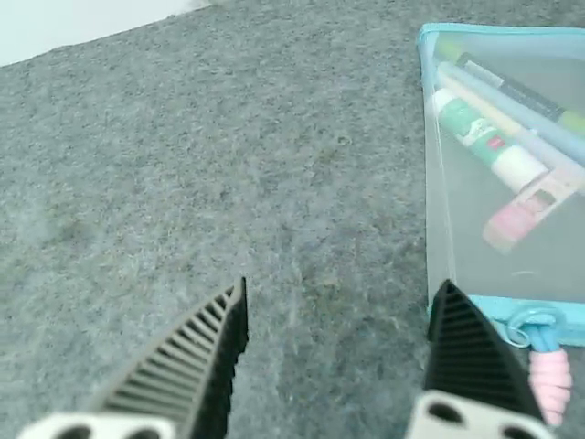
<question>Give the depth of point <140, 425> relative to the camera.</question>
<answer>7.3 centimeters.</answer>
<question>Say whether point <535, 346> sits closer to the lens than point <508, 191> does. (yes/no)</question>
<answer>Yes.</answer>
<question>Camera distance of point <320, 269>?</question>
<answer>21.0 centimeters.</answer>
<question>Tell me the distance between the camera and point <315, 287>.</question>
<answer>20.6 centimeters.</answer>
<question>How far does point <462, 268> lie from the point of view of this shot?</question>
<answer>19.9 centimeters.</answer>
